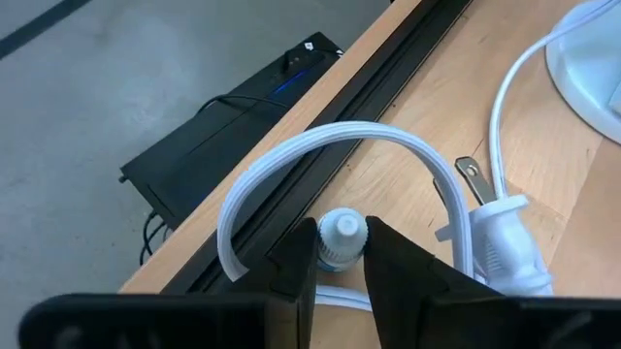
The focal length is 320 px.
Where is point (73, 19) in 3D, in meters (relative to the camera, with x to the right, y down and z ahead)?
(-0.898, -0.595, 1.163)

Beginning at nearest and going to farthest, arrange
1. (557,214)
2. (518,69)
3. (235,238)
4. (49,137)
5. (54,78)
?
1. (235,238)
2. (557,214)
3. (518,69)
4. (49,137)
5. (54,78)

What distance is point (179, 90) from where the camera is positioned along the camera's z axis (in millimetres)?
1071

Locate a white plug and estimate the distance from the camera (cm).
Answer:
(501,228), 9.1 cm

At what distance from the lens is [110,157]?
3.152 feet

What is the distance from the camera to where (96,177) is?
3.062ft

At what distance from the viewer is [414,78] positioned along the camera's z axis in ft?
0.56

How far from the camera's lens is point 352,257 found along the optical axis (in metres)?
0.10

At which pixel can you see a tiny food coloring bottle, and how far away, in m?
[342,233], 0.091 m

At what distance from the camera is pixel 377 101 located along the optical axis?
0.467 ft

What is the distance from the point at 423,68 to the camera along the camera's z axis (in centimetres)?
17.3

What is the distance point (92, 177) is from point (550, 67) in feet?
3.60

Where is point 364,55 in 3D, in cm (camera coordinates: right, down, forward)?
(2.8, -6.7, 17.0)

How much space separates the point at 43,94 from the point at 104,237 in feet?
1.84

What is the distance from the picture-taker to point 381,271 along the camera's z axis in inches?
3.20

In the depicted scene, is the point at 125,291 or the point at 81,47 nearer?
the point at 125,291

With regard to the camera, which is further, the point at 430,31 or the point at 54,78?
the point at 54,78

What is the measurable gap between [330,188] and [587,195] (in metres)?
0.13

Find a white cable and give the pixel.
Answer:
(288, 148)

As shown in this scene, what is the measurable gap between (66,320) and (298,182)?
97mm
